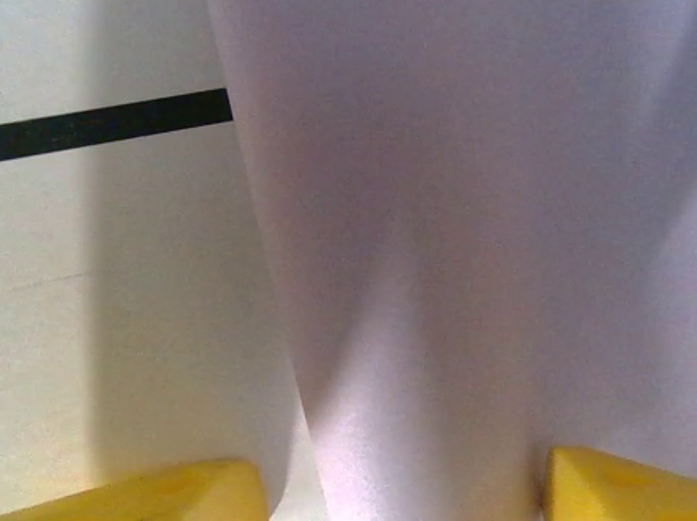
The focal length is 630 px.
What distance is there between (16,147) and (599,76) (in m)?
0.07

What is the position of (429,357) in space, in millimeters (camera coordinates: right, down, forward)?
(12, 14, 90)

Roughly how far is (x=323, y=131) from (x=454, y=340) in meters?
0.04

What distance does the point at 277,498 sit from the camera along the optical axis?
0.09 metres

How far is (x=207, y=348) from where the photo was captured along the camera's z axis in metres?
0.08

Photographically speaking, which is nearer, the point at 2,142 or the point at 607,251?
the point at 2,142

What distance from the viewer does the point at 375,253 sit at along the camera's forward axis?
83mm

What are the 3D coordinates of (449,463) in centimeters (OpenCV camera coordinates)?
(1.6, 3.1, 9.6)

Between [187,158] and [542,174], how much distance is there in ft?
0.15

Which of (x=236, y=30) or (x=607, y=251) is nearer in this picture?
(x=236, y=30)

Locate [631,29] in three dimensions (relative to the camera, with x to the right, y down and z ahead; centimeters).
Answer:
(3.9, -3.2, 8.2)

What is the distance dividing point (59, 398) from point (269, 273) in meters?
0.03

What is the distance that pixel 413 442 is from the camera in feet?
0.31

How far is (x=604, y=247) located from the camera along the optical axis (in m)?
0.09

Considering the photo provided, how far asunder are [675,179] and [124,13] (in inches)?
3.08

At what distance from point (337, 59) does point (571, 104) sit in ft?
0.11

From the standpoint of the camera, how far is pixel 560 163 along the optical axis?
0.280ft

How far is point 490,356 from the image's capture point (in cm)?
9.2

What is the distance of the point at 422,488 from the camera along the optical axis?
0.10 meters

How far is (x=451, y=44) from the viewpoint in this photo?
77mm
